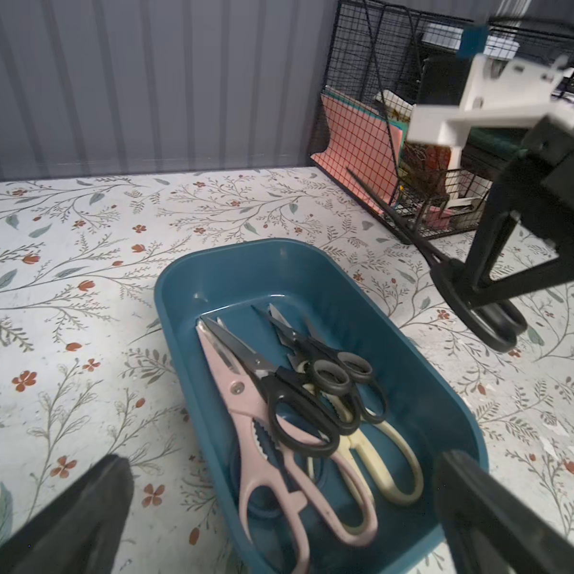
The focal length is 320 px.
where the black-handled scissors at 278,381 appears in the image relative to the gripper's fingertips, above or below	above
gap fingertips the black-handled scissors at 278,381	15.4 cm
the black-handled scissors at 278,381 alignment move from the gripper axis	left by 0.1 cm, down by 8.5 cm
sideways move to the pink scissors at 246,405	left by 2.4 cm
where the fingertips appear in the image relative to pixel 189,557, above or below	above
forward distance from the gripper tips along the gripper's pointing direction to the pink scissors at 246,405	11.4 cm
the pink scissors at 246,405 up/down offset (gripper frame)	down by 9.4 cm
